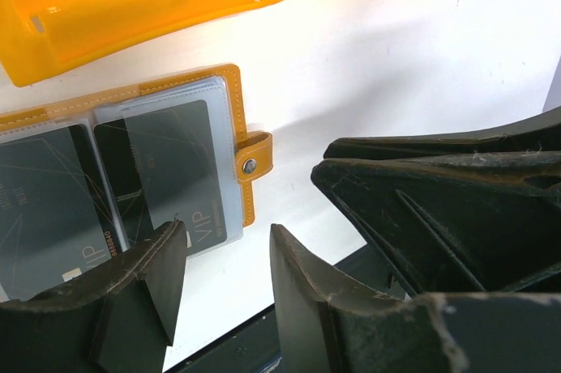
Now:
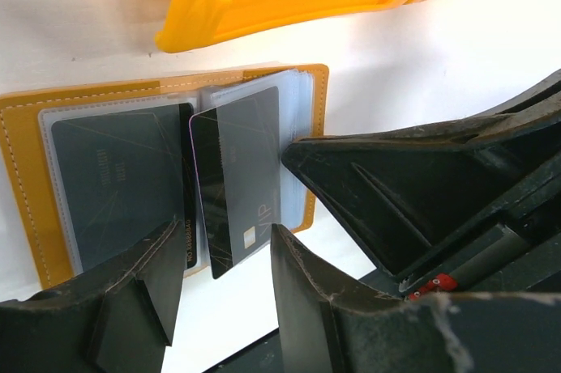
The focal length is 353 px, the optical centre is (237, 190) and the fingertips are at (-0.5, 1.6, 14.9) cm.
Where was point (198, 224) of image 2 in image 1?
[120, 232]
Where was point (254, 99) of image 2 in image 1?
[171, 110]
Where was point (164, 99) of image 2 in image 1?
[52, 124]
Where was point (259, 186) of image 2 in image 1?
[190, 194]
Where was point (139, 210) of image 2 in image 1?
[49, 228]
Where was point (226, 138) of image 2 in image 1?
[139, 146]
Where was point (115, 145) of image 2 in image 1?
[8, 173]
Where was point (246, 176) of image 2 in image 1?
[171, 184]
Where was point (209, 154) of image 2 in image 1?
[119, 160]
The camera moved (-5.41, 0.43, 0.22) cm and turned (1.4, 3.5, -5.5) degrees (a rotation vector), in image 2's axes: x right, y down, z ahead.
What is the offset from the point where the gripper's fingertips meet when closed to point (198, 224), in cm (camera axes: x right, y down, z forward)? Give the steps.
Match in image 1: (120, 232)
Lens distortion: small
Corrected for the turn = (120, 232) rotated by (-1.4, -3.5, 5.5) degrees = (91, 229)
Disparity in x = 91 - 198 = -107 px
Pixels from centre = 91 - 237 = -146 px
Depth = (focal length × move right - pixels from centre × move ahead) / disparity = (353 × (-5.41) - (-146) × 0.22) / (-107) = (-1909.73 - (-32.12)) / (-107) = -1877.61 / (-107) = 17.5 cm
Right of the camera = (x - centre x) × depth / focal length = (198 - 237) × 17.5 / 353 = -1.9 cm
Down from the camera = (y - centre y) × depth / focal length = (224 - 190) × 17.5 / 353 = 1.7 cm
From the fingertips = (right, down, depth) - fingertips = (-1.9, 1.7, 17.5) - (-0.5, 1.6, 14.9) = (-1.4, 0.1, 2.6) cm
Would closing now pinch that exact spot? no
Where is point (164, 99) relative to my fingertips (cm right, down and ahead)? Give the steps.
Match in image 1: (52, 124)
Lens distortion: small
Corrected for the turn = (52, 124) rotated by (-1.4, -3.5, 5.5) degrees = (32, 112)
Disparity in x = 32 - 164 = -132 px
Pixels from centre = 32 - 237 = -205 px
Depth = (focal length × move right - pixels from centre × move ahead) / disparity = (353 × (-5.41) - (-205) × 0.22) / (-132) = (-1909.73 - (-45.1)) / (-132) = -1864.63 / (-132) = 14.1 cm
Right of the camera = (x - centre x) × depth / focal length = (164 - 237) × 14.1 / 353 = -2.9 cm
Down from the camera = (y - centre y) × depth / focal length = (99 - 190) × 14.1 / 353 = -3.6 cm
From the fingertips = (right, down, depth) - fingertips = (-2.9, -3.6, 14.1) - (-0.5, 1.6, 14.9) = (-2.4, -5.2, -0.8) cm
Would closing now pinch that exact spot? no
